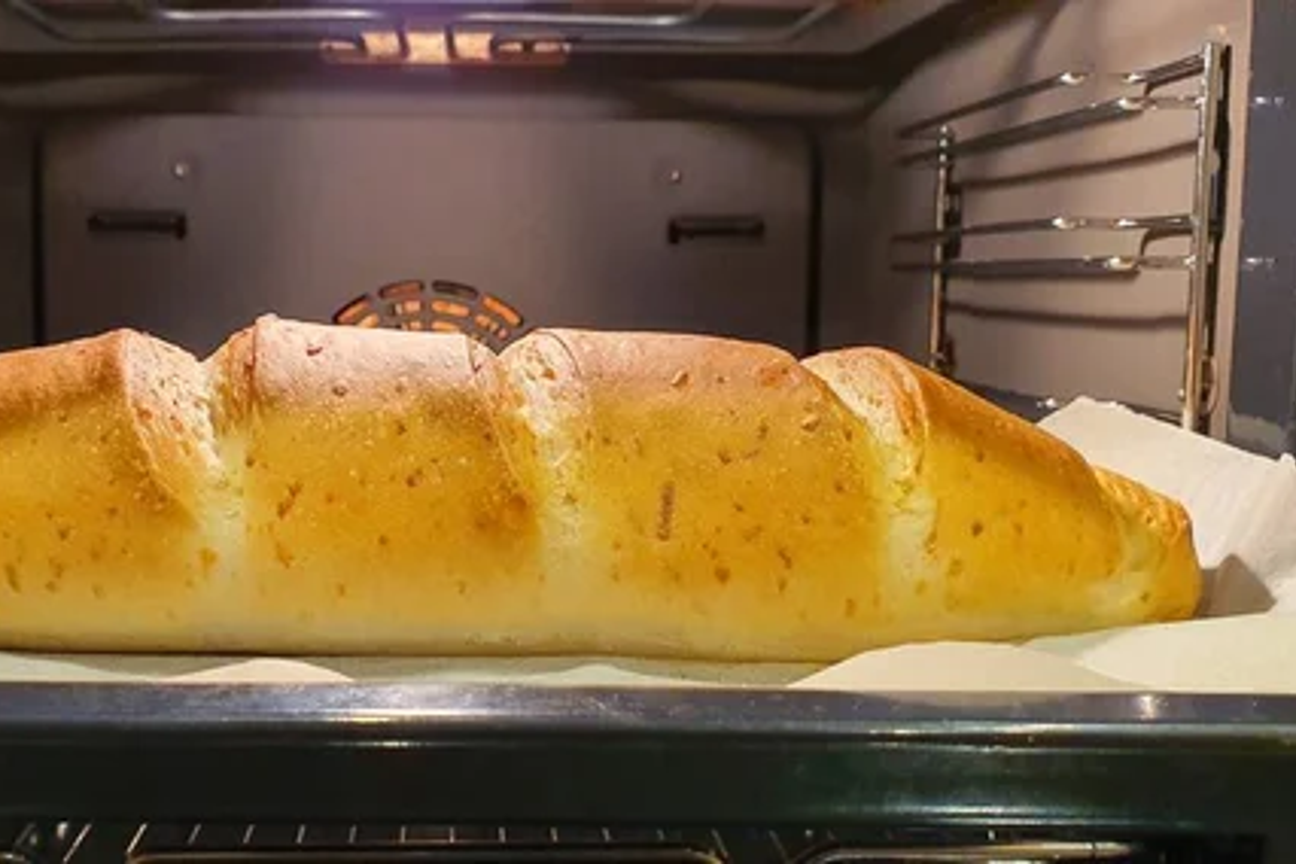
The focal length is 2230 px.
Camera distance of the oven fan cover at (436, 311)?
117.6 cm

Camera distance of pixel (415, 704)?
58.5 cm

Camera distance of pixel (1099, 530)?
74.8 cm

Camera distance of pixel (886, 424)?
75.5 cm

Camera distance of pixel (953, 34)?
113.6 cm

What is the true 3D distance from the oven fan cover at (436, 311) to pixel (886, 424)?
45.4 cm

